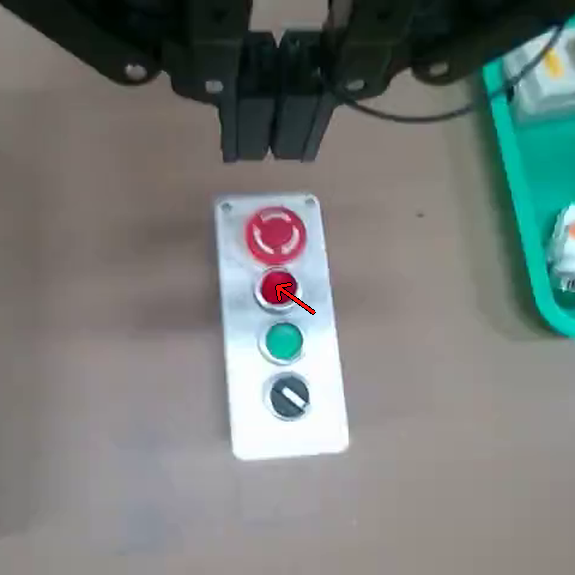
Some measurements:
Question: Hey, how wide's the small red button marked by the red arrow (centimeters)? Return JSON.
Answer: {"value_cm": 2.3}

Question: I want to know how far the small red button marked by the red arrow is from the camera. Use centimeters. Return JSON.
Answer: {"value_cm": 29.0}

